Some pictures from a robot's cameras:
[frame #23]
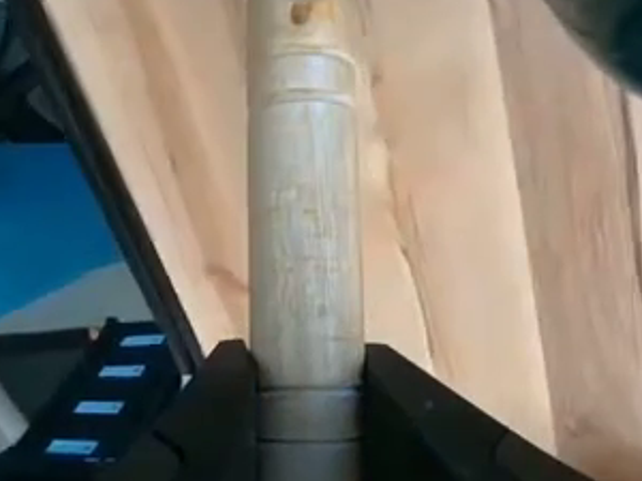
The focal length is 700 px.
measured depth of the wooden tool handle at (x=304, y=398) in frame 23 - 94 mm.
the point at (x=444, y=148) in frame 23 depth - 302 mm.
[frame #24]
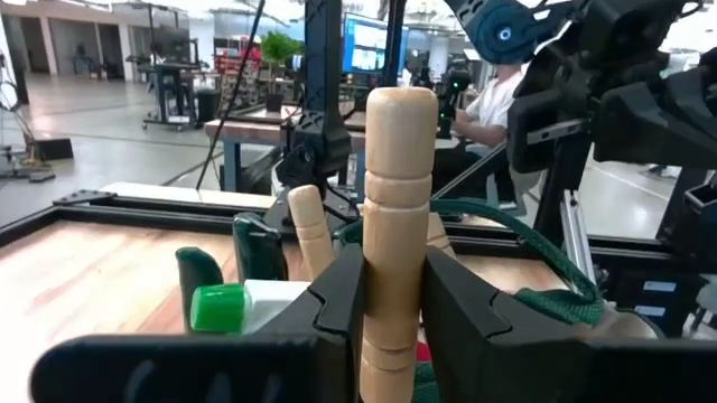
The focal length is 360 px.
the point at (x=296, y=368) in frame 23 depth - 95 mm.
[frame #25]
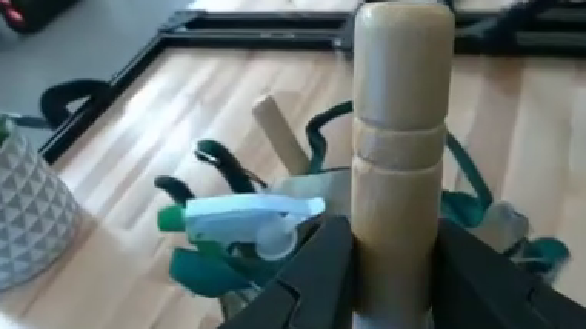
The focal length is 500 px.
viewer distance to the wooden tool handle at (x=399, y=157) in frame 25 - 88 mm.
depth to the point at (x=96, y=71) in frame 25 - 2696 mm.
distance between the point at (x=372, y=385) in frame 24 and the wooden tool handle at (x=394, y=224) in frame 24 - 51 mm.
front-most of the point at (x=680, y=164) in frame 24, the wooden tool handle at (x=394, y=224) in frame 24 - The wooden tool handle at (x=394, y=224) in frame 24.
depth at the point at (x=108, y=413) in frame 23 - 559 mm.
